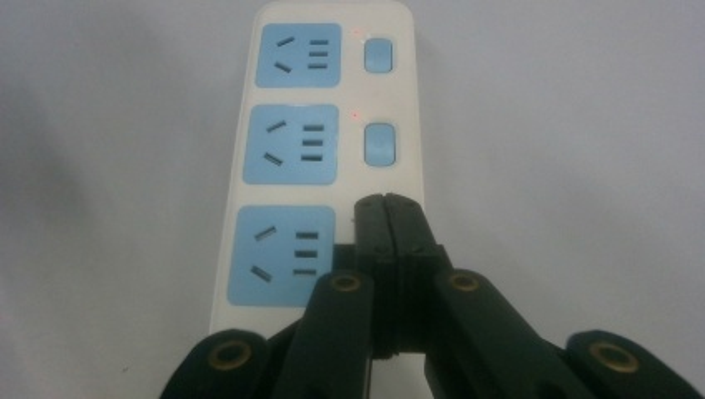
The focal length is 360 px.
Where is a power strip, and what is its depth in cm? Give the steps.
Pixel: (330, 137)
Endpoints: (235, 157), (421, 183)
Size in the image = √((421 − 235)² + (183 − 157)²) = 188 px
Physical size ≈ 6.9 cm
Depth = focal length × physical size / size in the image = 360 × 6.9 / 188 = 13.2 cm
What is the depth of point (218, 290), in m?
0.12
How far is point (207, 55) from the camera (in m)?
0.19
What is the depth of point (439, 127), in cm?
17.1
